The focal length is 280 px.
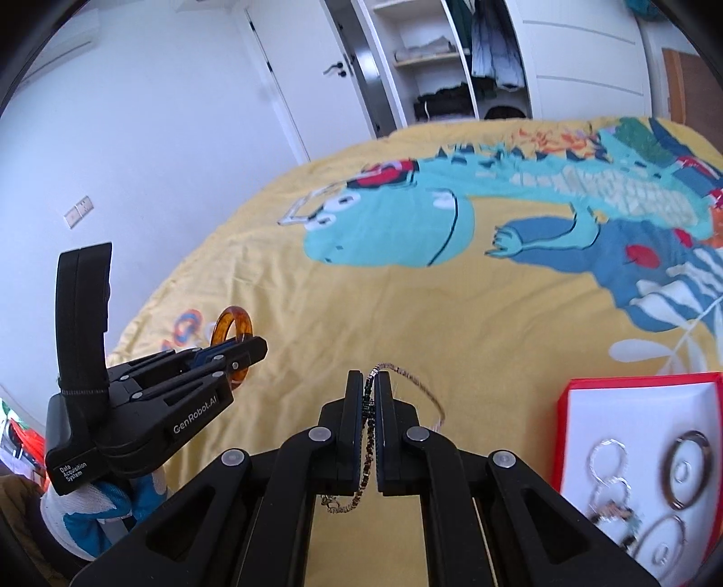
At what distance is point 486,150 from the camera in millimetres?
593

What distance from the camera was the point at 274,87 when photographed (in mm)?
1632

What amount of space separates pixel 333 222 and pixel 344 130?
1514mm

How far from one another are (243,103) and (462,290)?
221.5 centimetres

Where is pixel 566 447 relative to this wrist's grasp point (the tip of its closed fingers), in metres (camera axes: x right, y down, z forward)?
(0.135, 0.059, 0.009)

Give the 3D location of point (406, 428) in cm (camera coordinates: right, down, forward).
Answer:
(1.3, 4.0, 8.6)

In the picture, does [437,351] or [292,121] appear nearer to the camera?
[437,351]

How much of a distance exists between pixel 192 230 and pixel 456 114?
5.389ft

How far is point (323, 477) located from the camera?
0.067 m

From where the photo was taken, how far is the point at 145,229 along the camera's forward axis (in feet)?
3.668

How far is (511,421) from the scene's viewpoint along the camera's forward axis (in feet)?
0.648

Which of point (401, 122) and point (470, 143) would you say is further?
point (401, 122)

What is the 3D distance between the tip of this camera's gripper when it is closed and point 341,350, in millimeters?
185

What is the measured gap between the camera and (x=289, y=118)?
6.040 ft

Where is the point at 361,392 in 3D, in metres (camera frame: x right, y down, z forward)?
(-0.002, 0.033, 0.107)

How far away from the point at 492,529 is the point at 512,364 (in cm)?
21.0

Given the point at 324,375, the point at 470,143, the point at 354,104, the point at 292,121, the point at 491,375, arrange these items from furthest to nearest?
the point at 292,121, the point at 354,104, the point at 470,143, the point at 324,375, the point at 491,375

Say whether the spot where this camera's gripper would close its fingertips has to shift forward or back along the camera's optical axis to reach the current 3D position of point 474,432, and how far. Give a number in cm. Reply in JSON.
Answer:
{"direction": "forward", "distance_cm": 7.6}

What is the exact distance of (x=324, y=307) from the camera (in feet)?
1.202

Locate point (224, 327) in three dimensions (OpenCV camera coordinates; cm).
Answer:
(-12.2, 1.6, 21.6)

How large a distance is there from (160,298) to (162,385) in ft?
2.322

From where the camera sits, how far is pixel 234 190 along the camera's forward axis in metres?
1.643

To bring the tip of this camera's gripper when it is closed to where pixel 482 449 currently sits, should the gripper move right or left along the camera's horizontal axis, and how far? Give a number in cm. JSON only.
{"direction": "right", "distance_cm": 9.2}

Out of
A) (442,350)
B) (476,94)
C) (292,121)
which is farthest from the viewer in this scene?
(292,121)

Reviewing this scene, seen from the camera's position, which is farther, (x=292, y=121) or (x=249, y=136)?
(x=292, y=121)

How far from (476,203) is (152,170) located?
1.657 meters

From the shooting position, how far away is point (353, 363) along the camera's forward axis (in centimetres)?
29.3
